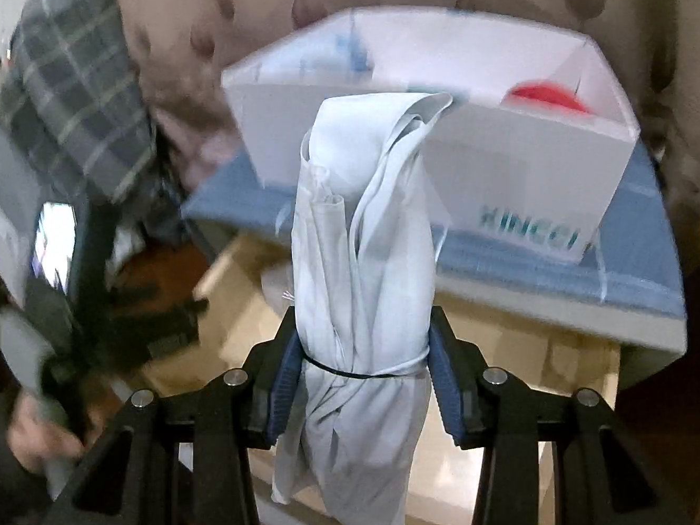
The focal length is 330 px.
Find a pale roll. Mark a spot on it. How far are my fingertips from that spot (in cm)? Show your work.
Where the fingertips would meet: pixel (368, 320), depth ≈ 12.9 cm
Pale roll: pixel (362, 275), depth ≈ 9.7 cm
Ahead = object depth − fingertip depth = 9.7 − 12.9 = -3.2 cm
Right of the fingertips ≈ -0.2 cm
Down from the fingertips ≈ -2.3 cm
Distance = √(ahead² + right² + down²) = √((-3.2)² + (-0.2)² + (-2.3)²) = 3.9 cm
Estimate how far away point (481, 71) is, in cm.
33.0
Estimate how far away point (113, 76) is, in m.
0.59
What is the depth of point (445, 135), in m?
0.18
